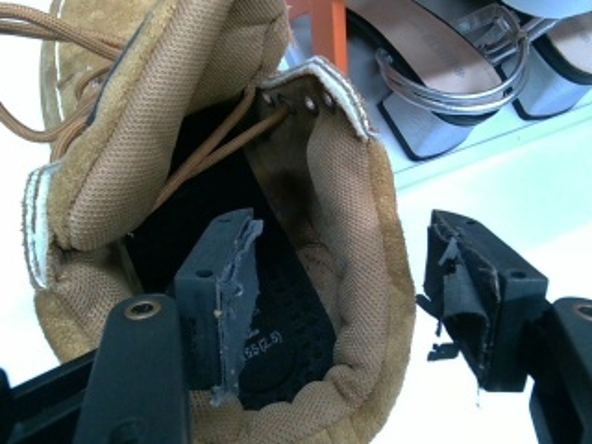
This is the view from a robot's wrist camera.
Weighing the spot at (322, 67) against the spot at (330, 319) for camera distance, the nearer is the spot at (322, 67).
The distance between the lens and the spot at (104, 171) is 8.8cm.
The extra depth of the spot at (10, 106) over the spot at (548, 404) is 18.4cm.
Seen from the camera, the spot at (396, 319) lies at a depth of 10.6cm.
The spot at (171, 237) lies at roughly 20.0cm from the camera.
The vector from the spot at (548, 404) to the spot at (322, 67) has a length of 9.0cm.
